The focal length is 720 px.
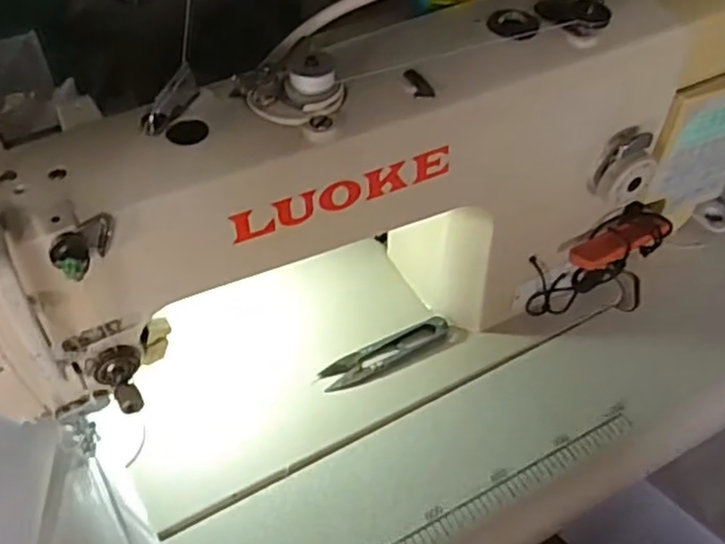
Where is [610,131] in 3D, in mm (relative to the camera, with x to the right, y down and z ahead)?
(158, -89, 459)

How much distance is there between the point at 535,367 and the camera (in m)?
0.53

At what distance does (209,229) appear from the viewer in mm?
351

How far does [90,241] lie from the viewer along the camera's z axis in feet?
1.04

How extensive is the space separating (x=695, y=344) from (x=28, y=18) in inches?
96.90

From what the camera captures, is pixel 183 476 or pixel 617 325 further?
pixel 617 325

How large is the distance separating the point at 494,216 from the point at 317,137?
150 millimetres

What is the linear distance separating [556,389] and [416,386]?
0.326 ft

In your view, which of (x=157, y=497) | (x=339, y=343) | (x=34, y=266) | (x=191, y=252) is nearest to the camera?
(x=34, y=266)

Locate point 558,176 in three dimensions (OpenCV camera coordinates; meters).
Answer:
(0.128, -0.062, 0.472)

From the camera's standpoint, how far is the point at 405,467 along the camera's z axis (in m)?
0.47

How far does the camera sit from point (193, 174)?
0.34m

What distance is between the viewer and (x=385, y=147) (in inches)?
14.74

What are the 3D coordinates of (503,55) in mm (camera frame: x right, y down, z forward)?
(77, -119, 393)

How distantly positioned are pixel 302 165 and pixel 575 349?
0.28 meters

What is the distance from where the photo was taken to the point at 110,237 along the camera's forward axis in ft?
1.07

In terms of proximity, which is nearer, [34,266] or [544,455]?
[34,266]

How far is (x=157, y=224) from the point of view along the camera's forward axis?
1.106 feet

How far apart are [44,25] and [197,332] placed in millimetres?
2193

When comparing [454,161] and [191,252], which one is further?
[454,161]

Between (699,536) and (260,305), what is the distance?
42.3cm

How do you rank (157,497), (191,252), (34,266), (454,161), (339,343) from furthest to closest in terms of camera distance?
(339,343) → (157,497) → (454,161) → (191,252) → (34,266)

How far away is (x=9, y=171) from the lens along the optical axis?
13.11 inches
